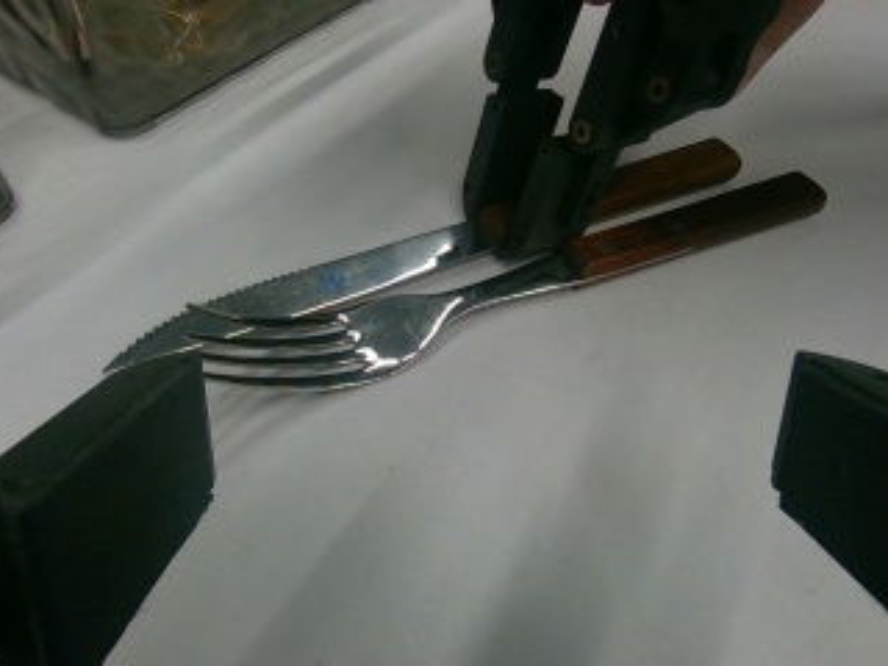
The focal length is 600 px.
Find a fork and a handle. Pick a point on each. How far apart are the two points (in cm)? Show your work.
Fork: at (339, 351), depth ≈ 15.6 cm
Handle: at (781, 201), depth ≈ 19.4 cm
Difference in the image plane ≈ 14.5 cm
Depth difference = 19.4 - 15.6 = 3.8 cm
Distance = √(difference in the image plane² + depth difference²) = √(14.5² + 3.8²) = 15.0 cm
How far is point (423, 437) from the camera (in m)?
0.14
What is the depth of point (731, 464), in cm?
14.6
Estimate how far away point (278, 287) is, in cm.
16.5
